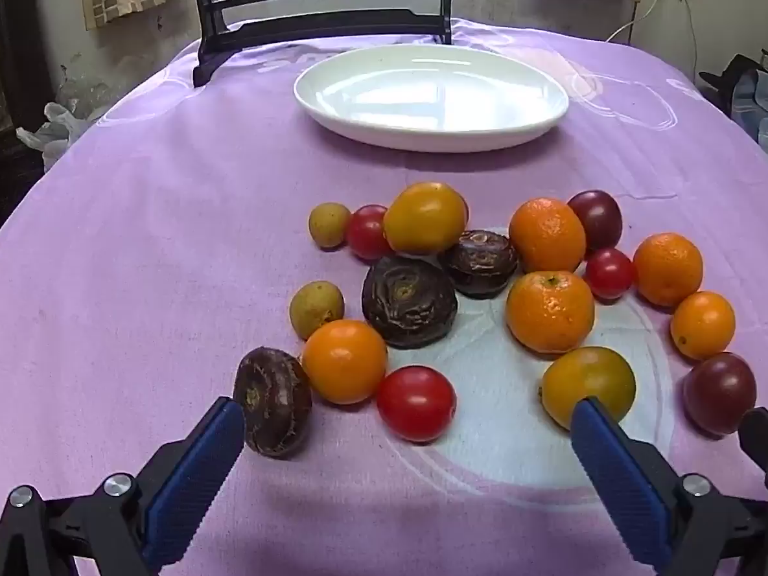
### Is the list [the red tomato at 413,397, the smooth orange at 550,306] already sorted by image x from smallest to largest, with x growing rightward?
yes

### If this photo were rotated 180 degrees, would the red tomato at 413,397 end up to the right or left of the smooth orange at 550,306?
right

### Working up from the photo's lower edge, would the smooth orange at 550,306 be met sooner than the red tomato at 413,397?
no

